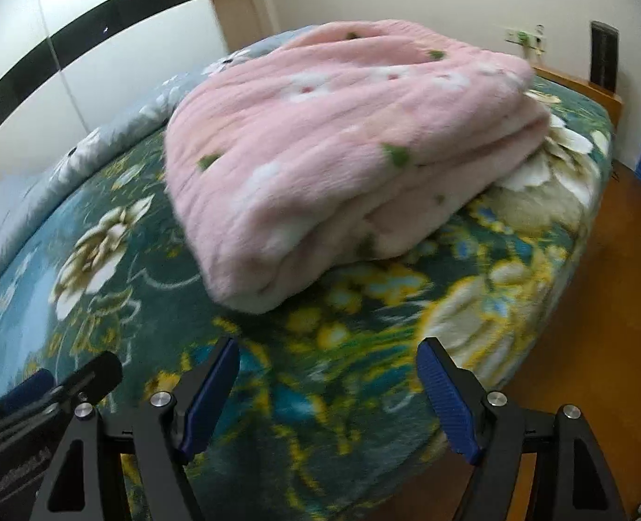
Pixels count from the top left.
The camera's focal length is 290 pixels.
Taking depth into account, what's the distance between the surface at (148, 267) and the surface at (364, 364)?
A: 0.167 m
B: 0.270 m
C: 0.710 m
D: 0.438 m
A
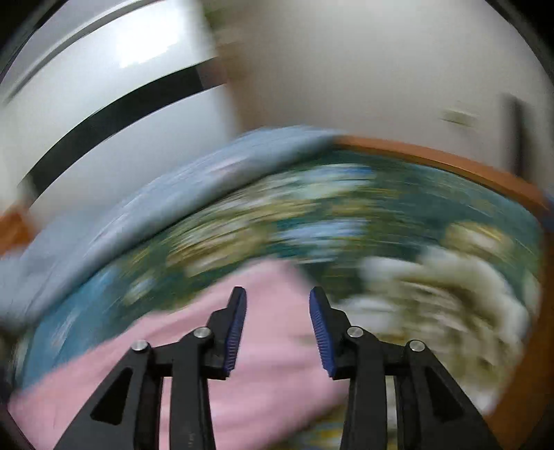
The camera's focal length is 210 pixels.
Taking depth into account, what's the distance between the surface at (226, 209) and the surface at (401, 175)?
A: 0.408 m
B: 1.705 m
C: 0.200 m
D: 0.834 m
A
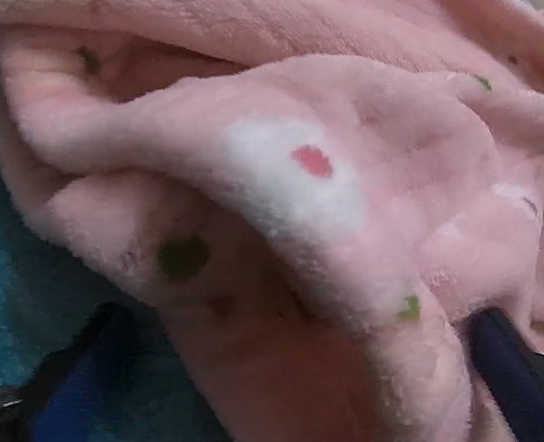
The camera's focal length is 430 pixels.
Taking depth into account, what's the distance between the surface at (54, 285) and the surface at (292, 212)?
A: 0.085 m
B: 0.237 m
C: 0.396 m
D: 0.142 m
A
